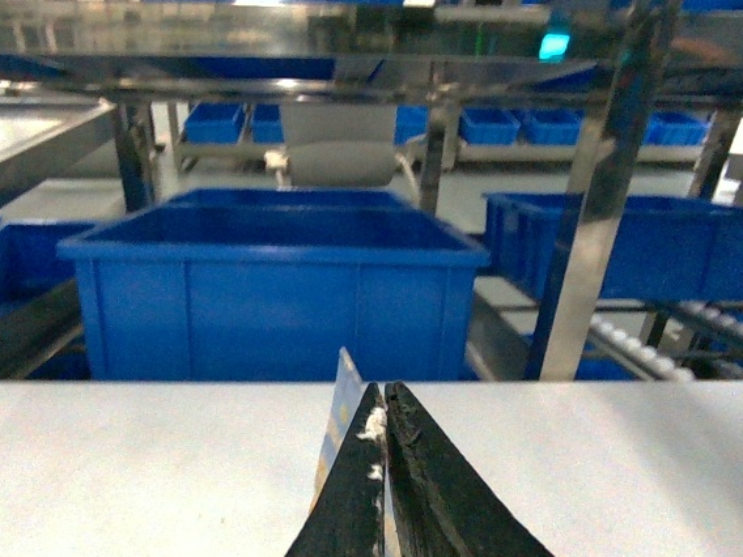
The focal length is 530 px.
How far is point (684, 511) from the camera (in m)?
0.41
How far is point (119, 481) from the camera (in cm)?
42.1
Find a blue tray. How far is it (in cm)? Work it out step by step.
Position in the image: (198, 292)
Edges: (80, 292), (469, 295)
Apparent size = √((469 - 80)² + (295 - 292)²) = 389 px
True size ≈ 42.7 cm
Depth = focal length × true size / apparent size = 530 × 42.7 / 389 = 58.2 cm
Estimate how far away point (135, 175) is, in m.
1.15
